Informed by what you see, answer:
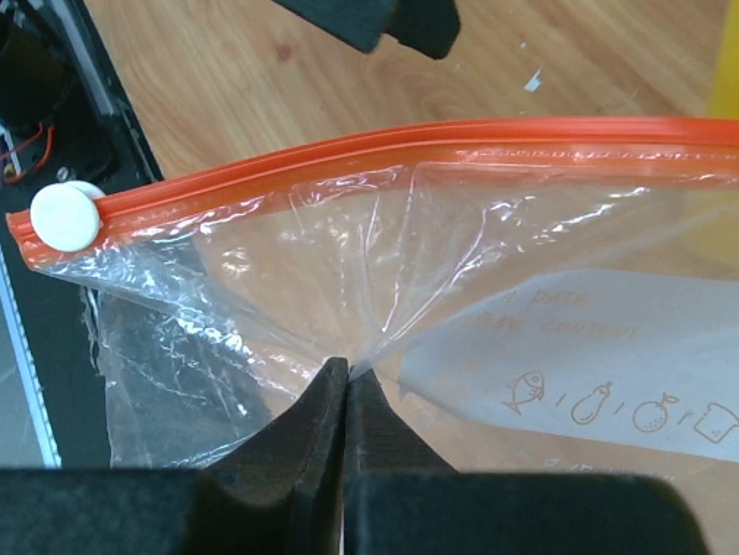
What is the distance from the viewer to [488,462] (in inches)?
10.55

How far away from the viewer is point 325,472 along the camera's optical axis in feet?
0.261

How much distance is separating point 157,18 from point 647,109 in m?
0.367

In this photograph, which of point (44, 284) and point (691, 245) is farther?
point (44, 284)

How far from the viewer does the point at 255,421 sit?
12.09 inches

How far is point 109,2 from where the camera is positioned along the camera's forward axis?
479mm

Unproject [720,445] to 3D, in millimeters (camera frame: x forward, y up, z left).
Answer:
(241, -73, -153)

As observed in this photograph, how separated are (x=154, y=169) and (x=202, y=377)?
165 millimetres

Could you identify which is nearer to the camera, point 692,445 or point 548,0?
point 692,445

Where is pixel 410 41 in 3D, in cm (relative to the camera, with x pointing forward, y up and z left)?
(18.6, 7.6, -1.3)

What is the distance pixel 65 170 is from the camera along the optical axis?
41.1cm

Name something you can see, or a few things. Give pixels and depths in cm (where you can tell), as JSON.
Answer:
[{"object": "white slider", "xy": [60, 215], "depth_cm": 14.1}, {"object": "zipper", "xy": [524, 139]}]

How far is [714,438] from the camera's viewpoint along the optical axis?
242mm

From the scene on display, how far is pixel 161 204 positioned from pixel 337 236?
140 mm

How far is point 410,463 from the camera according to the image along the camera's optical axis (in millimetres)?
81

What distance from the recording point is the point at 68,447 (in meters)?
0.336

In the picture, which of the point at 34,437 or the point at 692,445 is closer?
the point at 692,445

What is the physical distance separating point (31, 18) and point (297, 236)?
0.333 meters
